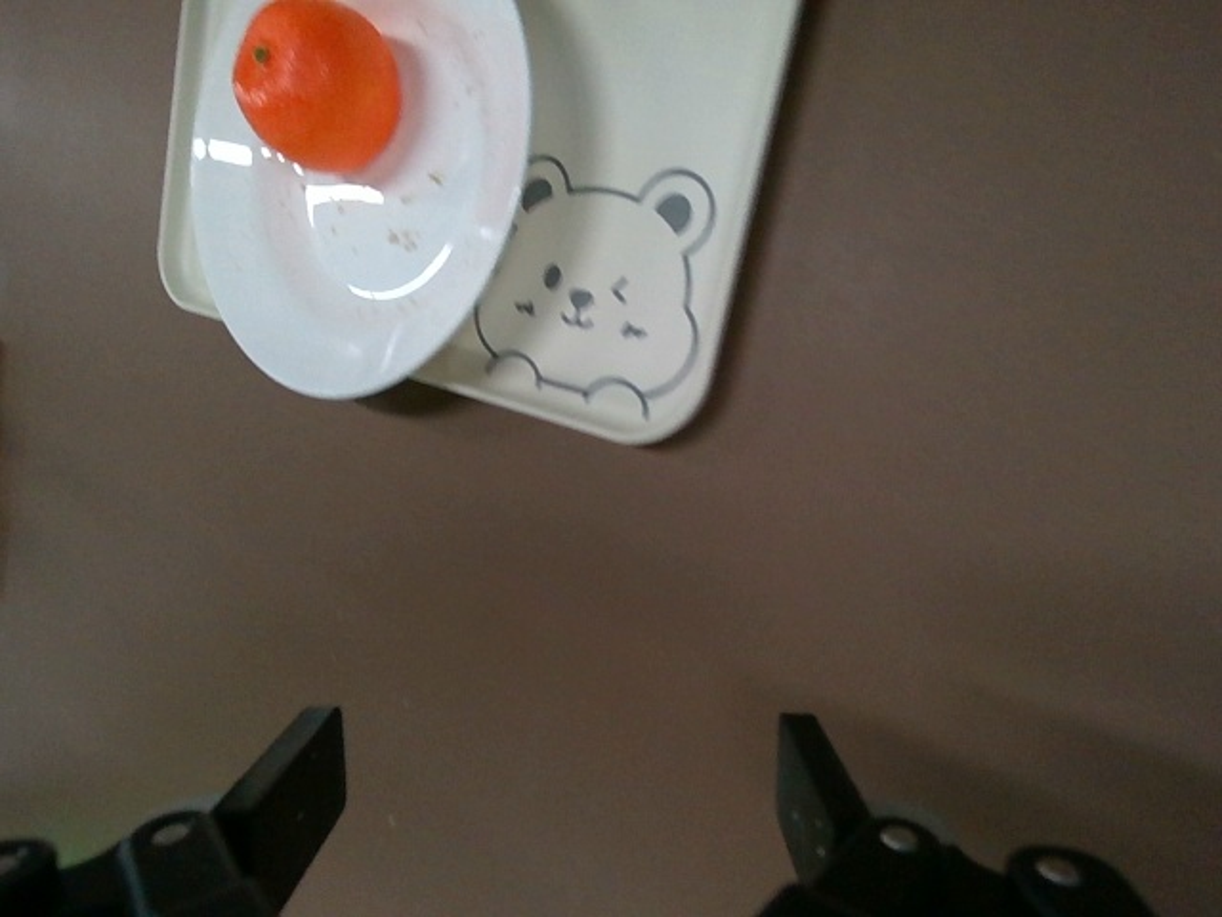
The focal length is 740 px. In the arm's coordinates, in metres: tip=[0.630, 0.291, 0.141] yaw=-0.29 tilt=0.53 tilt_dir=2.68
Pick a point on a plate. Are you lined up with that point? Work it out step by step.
Plate: at (340, 277)
Spot straight below the gripper: (769, 601)
Gap right in the image ≈ -0.228 m
Gap up in the image ≈ 0.151 m
Image right, in the arm's axes = (cos(yaw), sin(yaw)) = (cos(-0.29), sin(-0.29)) = (0.958, -0.286)
Image up, in the arm's axes = (-sin(yaw), cos(yaw)) = (0.286, 0.958)
Move = gap right × image right + gap up × image up = -0.228 × (0.958, -0.286) + 0.151 × (0.286, 0.958) = (-0.175, 0.210) m
Target = tip + move = (0.630, 0.291) + (-0.175, 0.210) = (0.455, 0.501) m
Distance to move = √((-0.175)² + 0.210²) = 0.273 m
Lined up (within 0.02 m)? 0.273 ≥ 0.02, so no
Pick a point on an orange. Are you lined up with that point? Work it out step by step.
Orange: at (316, 75)
Spot straight below the gripper: (769, 601)
Gap right in the image ≈ -0.183 m
Gap up in the image ≈ 0.225 m
Image right, in the arm's axes = (cos(yaw), sin(yaw)) = (cos(-0.29), sin(-0.29)) = (0.958, -0.286)
Image up, in the arm's axes = (-sin(yaw), cos(yaw)) = (0.286, 0.958)
Move = gap right × image right + gap up × image up = -0.183 × (0.958, -0.286) + 0.225 × (0.286, 0.958) = (-0.111, 0.268) m
Target = tip + move = (0.630, 0.291) + (-0.111, 0.268) = (0.519, 0.559) m
Distance to move = √((-0.111)² + 0.268²) = 0.290 m
Lined up (within 0.02 m)? 0.290 ≥ 0.02, so no
